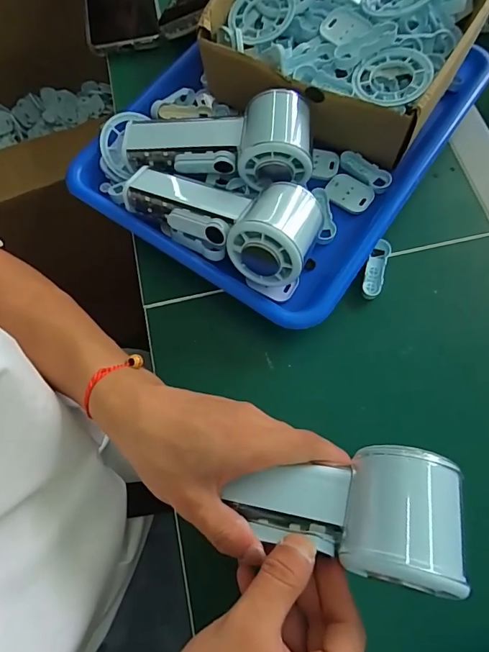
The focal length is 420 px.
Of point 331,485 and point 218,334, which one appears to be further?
point 218,334

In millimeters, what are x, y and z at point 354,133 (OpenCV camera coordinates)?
(90, -158, 340)

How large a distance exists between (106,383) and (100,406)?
14mm

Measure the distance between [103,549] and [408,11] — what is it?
451 millimetres

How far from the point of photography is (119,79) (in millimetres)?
467

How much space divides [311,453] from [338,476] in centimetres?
1.8

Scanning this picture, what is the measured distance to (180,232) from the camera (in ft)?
1.10

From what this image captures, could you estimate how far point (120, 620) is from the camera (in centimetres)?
32.2

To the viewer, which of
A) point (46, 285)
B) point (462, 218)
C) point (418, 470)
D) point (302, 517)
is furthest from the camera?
point (462, 218)

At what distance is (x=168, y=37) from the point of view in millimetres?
432

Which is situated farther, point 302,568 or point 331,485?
point 331,485

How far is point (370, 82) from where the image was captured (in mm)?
321

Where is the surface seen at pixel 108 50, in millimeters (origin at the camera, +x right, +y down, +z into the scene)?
(-142, -288, 434)

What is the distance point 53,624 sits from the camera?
240 mm

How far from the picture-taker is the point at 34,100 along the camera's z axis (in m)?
0.81

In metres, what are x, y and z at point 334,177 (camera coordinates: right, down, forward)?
(0.078, -0.129, 0.359)

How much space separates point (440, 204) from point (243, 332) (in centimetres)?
20.0

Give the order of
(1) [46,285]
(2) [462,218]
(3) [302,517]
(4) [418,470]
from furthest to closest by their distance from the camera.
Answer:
(2) [462,218] > (1) [46,285] > (3) [302,517] > (4) [418,470]

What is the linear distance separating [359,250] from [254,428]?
164 millimetres

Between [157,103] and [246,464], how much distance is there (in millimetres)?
329

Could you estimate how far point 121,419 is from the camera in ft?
0.79

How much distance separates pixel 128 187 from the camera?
1.087ft
